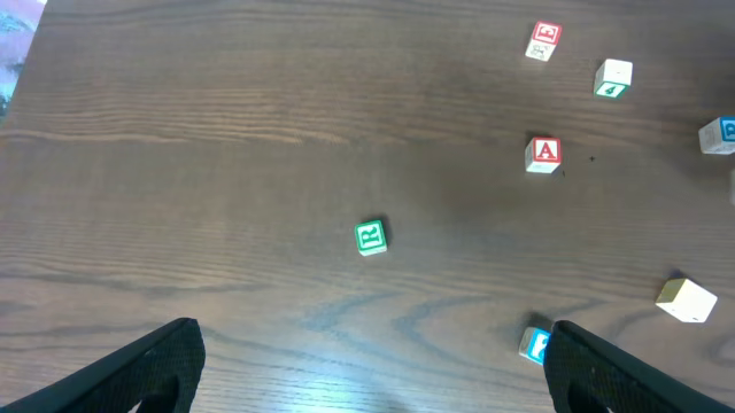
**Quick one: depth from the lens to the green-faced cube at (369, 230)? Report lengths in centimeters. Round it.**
Looks like 41 cm.

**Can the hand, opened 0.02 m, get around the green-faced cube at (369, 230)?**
No

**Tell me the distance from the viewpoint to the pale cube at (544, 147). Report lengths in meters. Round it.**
About 0.41 m from the camera.

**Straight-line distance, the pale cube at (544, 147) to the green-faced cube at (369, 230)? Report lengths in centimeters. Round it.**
Looks like 22 cm.

